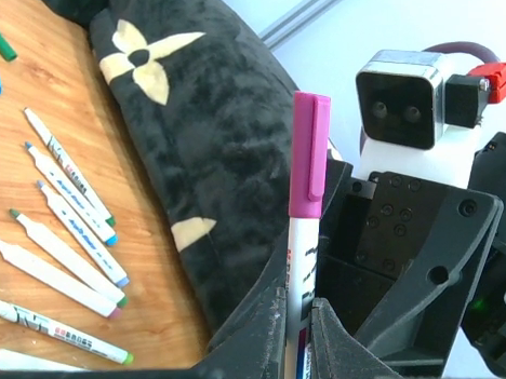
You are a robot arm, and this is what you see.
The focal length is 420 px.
In real life, the purple cap at x=310, y=108 is about 1.4 inches long.
Out of the purple cap at x=310, y=108 and the white pen at x=43, y=133, the one further from the camera is the white pen.
